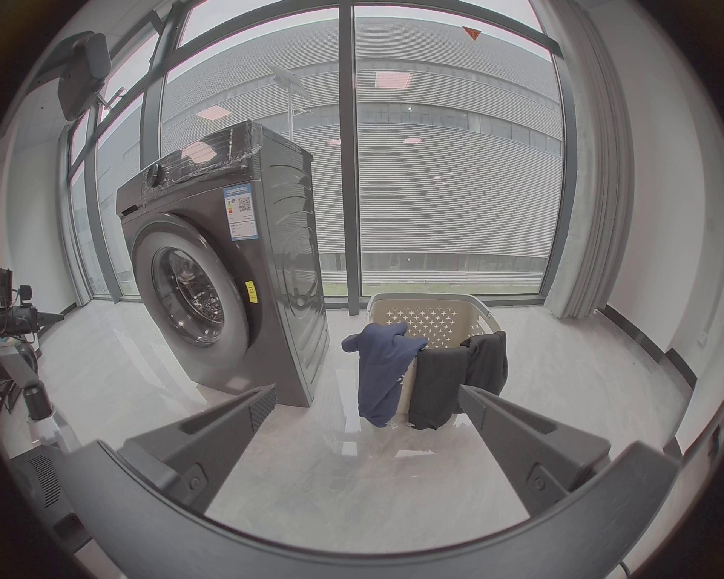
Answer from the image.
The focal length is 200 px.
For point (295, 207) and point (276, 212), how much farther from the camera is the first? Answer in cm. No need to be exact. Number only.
10
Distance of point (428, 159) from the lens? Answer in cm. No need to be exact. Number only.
94
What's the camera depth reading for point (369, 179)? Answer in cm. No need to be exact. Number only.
100
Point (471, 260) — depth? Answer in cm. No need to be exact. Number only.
118
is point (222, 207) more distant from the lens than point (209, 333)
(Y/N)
N
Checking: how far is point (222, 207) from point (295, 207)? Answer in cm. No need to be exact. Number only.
21
